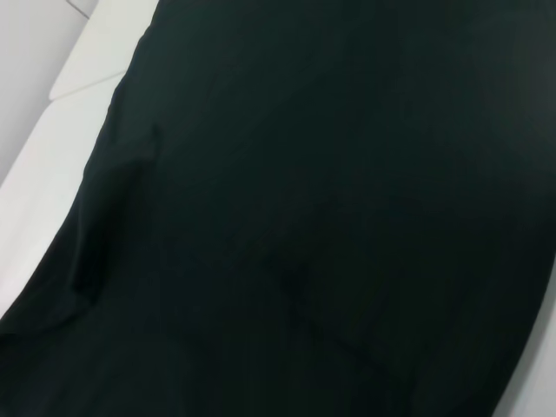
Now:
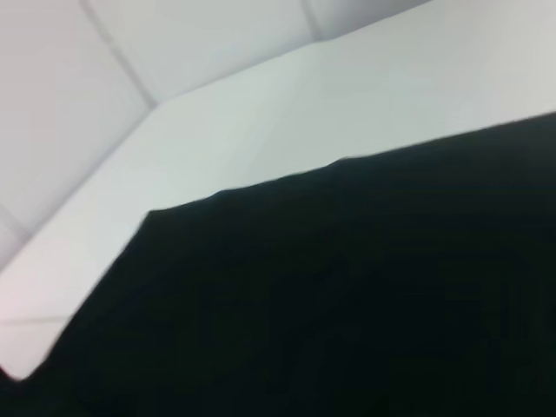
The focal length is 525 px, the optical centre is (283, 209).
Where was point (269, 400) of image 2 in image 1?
[327, 68]
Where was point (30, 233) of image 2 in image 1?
[87, 12]
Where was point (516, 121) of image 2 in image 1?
out of view
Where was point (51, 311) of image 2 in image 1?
[121, 65]
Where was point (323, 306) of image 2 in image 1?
out of view
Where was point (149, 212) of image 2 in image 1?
out of view
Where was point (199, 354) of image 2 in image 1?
[258, 55]
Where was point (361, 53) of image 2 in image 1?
out of view
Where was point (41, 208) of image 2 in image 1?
out of view
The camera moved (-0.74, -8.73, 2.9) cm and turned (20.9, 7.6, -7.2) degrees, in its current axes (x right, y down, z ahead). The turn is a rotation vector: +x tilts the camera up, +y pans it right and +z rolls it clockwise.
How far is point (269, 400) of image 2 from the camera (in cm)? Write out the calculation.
Match in image 1: (327, 68)
Lens distortion: small
Without the rotation = (327, 68) rotated by (-20.9, -7.6, 7.2) degrees = (261, 265)
Disparity in y = 265 − 400 = -135 px
Pixels from centre = 265 − 209 = 56 px
Depth = (focal length × move down − pixels from centre × move ahead) / disparity = (525 × (-8.73) − 56 × 2.9) / (-135) = (-4583.25 − 162.4) / (-135) = -4745.65 / (-135) = 35.2 cm
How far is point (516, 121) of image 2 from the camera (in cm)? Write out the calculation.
Match in image 1: out of view, so can't triangulate
Depth by eye ≈ 45.9 cm
